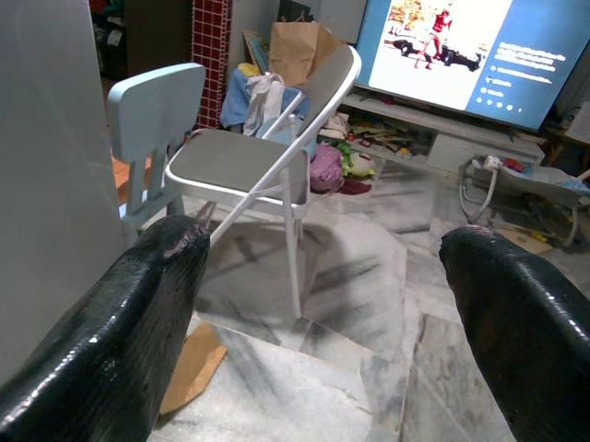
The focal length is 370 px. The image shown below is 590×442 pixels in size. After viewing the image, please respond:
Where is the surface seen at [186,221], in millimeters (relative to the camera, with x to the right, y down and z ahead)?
(-26, 1, 91)

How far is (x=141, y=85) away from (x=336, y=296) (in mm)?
830

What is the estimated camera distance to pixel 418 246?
1518 millimetres

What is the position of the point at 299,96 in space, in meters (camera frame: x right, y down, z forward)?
(0.016, -0.369, 1.136)

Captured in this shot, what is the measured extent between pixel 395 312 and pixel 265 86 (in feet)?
3.717

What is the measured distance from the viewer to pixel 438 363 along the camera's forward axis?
1062 millimetres

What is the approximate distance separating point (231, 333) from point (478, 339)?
1.019 m

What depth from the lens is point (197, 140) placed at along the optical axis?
1084 millimetres

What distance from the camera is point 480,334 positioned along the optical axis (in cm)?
8.3

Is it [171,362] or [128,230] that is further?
[128,230]

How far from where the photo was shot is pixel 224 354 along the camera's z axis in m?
0.975

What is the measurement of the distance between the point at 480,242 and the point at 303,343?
102.1 centimetres

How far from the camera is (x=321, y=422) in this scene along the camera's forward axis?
2.867 ft

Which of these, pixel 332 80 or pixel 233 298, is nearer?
pixel 332 80

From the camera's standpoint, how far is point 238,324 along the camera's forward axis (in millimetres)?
1062

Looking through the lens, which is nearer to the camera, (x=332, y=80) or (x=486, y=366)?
(x=486, y=366)

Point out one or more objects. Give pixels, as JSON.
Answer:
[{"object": "folding chair", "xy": [259, 166]}]

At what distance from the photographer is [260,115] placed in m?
1.748
